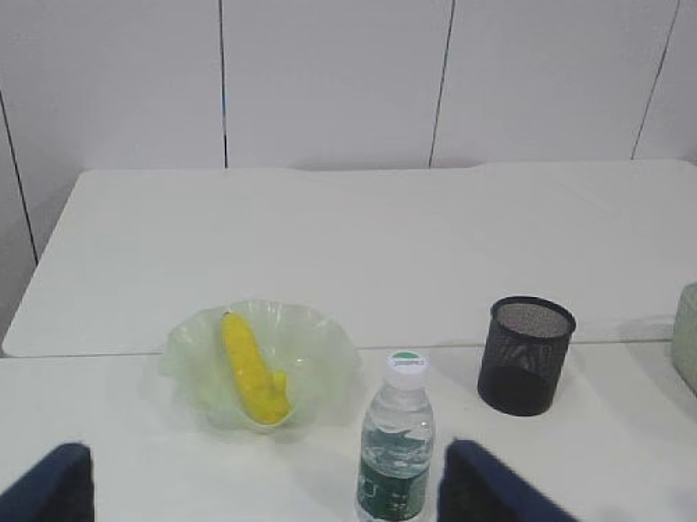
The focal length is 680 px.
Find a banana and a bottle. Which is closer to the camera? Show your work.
Banana: pixel (260, 388), depth ≈ 70.9 cm
Bottle: pixel (399, 422), depth ≈ 54.7 cm
Depths: 54.7 < 70.9
Answer: bottle
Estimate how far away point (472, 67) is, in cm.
125.8
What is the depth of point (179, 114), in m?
1.285
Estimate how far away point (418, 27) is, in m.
1.214
